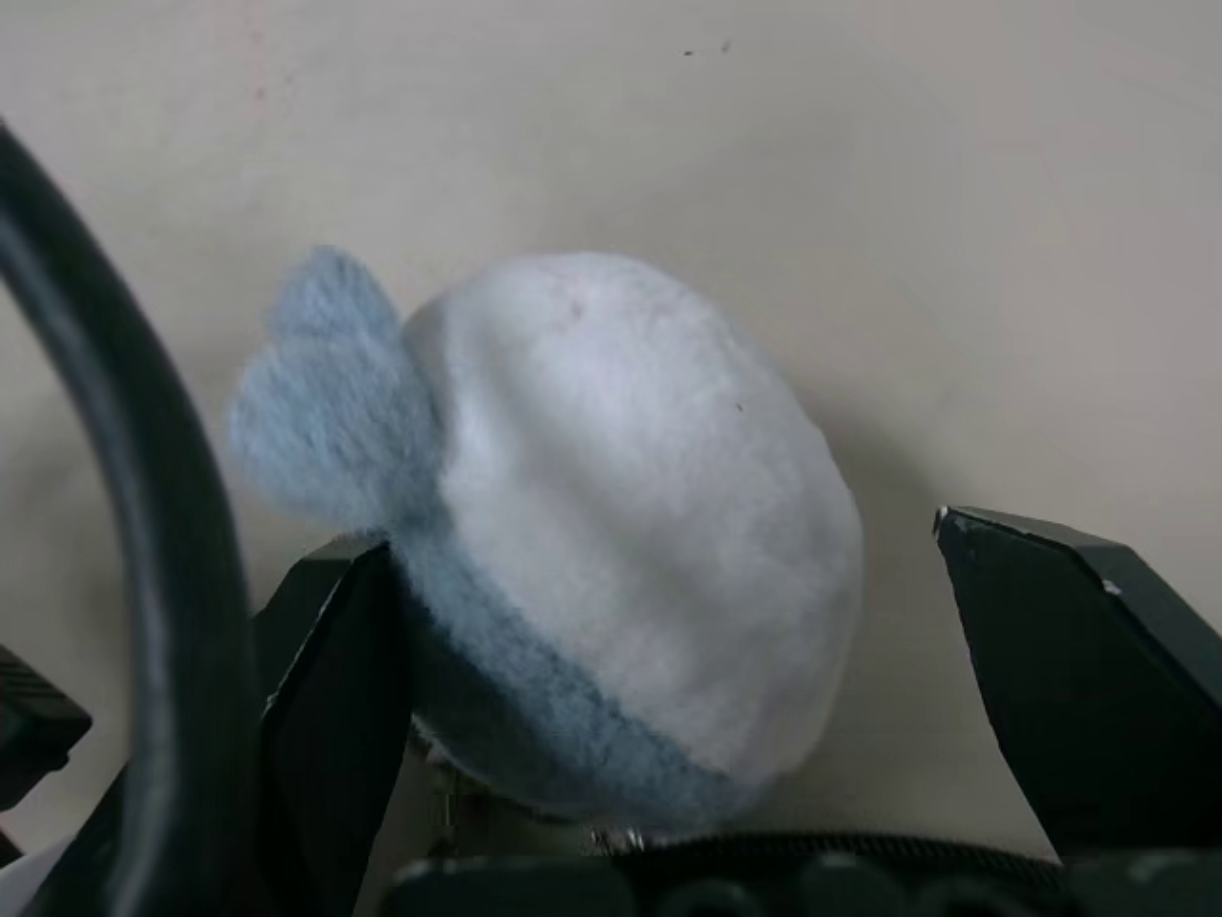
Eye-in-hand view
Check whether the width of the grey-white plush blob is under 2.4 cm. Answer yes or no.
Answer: No
